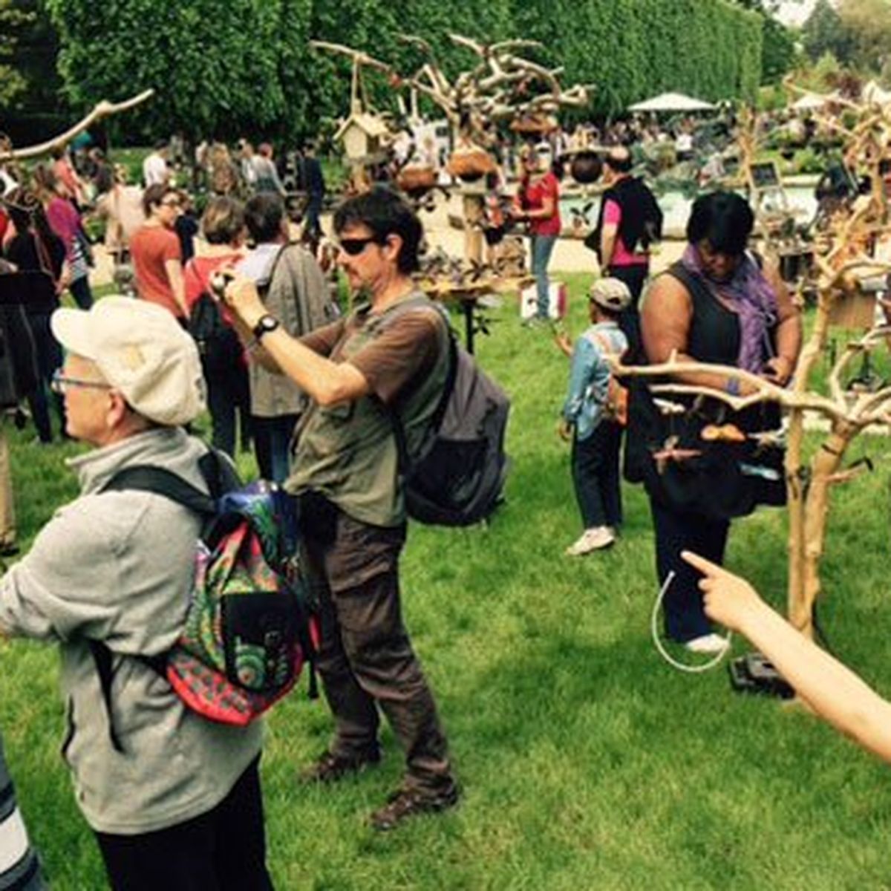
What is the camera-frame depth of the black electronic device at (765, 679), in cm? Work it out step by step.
Edges: (728, 677), (793, 689)
Physical size parallel to the image plane ≈ 26.2 cm
Size in pixels = √((793 - 728)² + (689 - 677)²) = 66 px
Focal length ≈ 1190 px
Depth = focal length × physical size / size in pixels = 1190 × 26.2 / 66 = 472.4 cm
